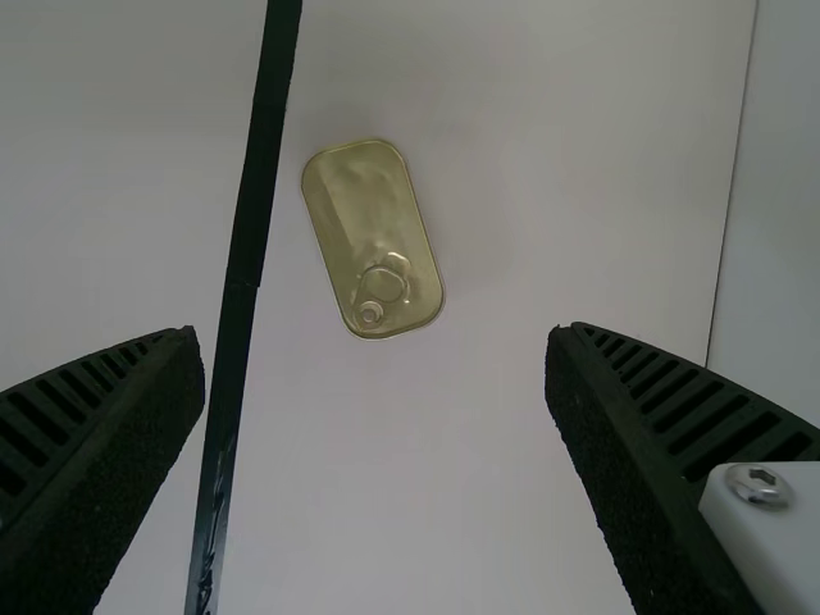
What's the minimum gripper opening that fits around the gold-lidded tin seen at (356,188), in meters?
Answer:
0.053 m
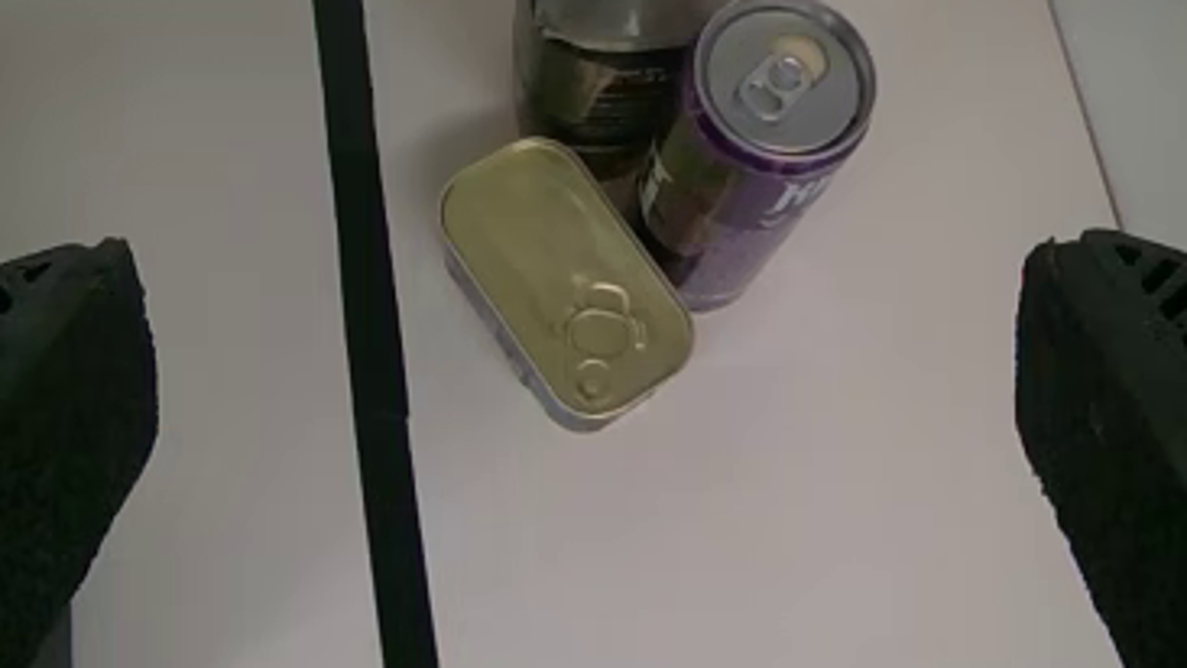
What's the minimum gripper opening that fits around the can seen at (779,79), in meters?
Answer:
0.052 m
